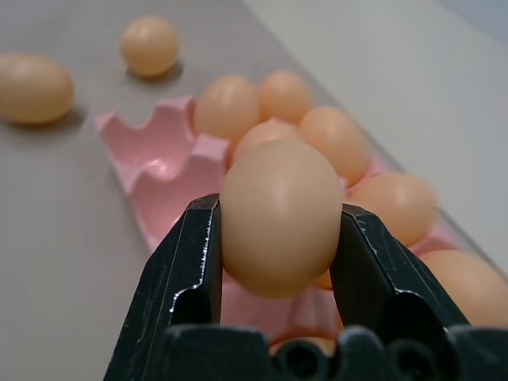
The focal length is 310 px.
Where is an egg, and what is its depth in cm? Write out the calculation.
Location: (281, 194)
Endpoints: (221, 218), (340, 218)
Apparent span = 340 - 221 = 119 px
Physical span ≈ 3.2 cm
Depth = focal length × physical span / apparent span = 310 × 3.2 / 119 = 8.3 cm
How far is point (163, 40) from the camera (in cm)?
22.8
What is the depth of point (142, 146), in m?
0.18
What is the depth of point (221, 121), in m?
0.17
